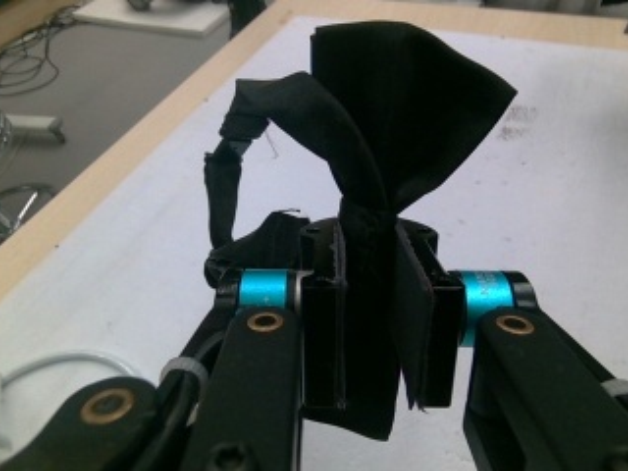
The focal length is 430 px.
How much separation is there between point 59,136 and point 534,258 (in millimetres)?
1717

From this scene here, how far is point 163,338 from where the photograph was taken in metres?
0.270

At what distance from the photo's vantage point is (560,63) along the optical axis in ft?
1.324

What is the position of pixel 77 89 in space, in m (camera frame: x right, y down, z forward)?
(-0.991, -0.614, 1.800)

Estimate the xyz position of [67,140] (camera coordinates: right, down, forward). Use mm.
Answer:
(-901, -349, 1572)

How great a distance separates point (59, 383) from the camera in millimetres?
259

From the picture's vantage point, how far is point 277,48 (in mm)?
488

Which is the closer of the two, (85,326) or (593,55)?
(85,326)

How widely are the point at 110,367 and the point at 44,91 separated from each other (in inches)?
78.48

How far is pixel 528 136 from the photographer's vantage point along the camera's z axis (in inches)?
13.58

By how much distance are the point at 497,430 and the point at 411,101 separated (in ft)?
0.198

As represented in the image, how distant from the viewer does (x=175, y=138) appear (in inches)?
15.81

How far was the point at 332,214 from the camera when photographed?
0.316 metres

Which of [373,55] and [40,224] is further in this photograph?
[40,224]

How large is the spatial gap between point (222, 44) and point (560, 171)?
186.5cm

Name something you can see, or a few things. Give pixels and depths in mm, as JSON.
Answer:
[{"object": "small black cloth", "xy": [403, 104], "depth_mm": 84}]

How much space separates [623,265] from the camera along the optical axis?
0.853 ft

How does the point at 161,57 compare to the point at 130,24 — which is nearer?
the point at 161,57
